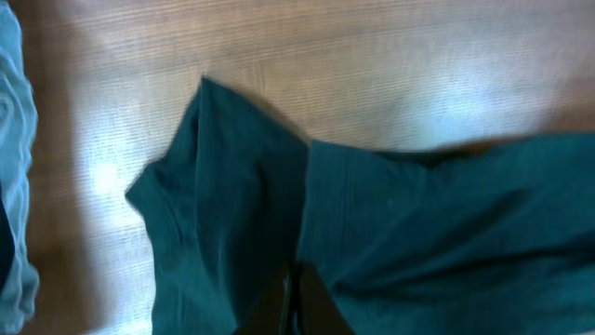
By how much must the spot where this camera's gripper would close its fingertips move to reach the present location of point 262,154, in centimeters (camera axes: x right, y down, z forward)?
(-2.4, -4.3, 11.6)

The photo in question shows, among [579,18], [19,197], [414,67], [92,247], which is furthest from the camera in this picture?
[579,18]

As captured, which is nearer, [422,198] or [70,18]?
[70,18]

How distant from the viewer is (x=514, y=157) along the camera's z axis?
9.69 inches

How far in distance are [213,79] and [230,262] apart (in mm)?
126

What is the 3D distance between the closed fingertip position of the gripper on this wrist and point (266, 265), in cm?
12.7

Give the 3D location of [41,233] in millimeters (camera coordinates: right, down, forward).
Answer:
(-165, 41, 192)

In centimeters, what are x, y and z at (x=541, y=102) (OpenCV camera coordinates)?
(21.3, -5.7, 26.1)

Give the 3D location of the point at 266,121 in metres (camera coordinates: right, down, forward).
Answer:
(-0.022, -0.033, 0.213)

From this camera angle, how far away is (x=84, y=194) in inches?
7.66

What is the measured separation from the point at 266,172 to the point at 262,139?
24 mm

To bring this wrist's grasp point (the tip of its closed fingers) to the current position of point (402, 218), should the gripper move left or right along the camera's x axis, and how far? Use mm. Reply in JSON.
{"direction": "right", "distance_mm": 81}

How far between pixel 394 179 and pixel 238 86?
0.133 metres

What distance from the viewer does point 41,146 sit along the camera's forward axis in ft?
0.614

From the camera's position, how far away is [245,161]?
8.22 inches

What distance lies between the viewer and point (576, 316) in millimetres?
283

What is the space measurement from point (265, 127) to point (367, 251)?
121 millimetres

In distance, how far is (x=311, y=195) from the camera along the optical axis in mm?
218

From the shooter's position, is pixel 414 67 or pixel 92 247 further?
pixel 414 67

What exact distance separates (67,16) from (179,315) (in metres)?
0.208

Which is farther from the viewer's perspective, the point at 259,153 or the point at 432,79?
the point at 432,79

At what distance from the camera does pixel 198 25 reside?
199 millimetres

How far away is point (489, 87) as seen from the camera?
24.9 centimetres

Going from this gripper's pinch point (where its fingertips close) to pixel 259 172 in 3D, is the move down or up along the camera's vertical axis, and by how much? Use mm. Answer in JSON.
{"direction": "up", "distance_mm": 31}

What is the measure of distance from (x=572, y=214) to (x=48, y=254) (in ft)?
1.373

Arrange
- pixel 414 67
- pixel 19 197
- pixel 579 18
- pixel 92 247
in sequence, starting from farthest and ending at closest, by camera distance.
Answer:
1. pixel 579 18
2. pixel 414 67
3. pixel 92 247
4. pixel 19 197

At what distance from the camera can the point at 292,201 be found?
0.217 meters
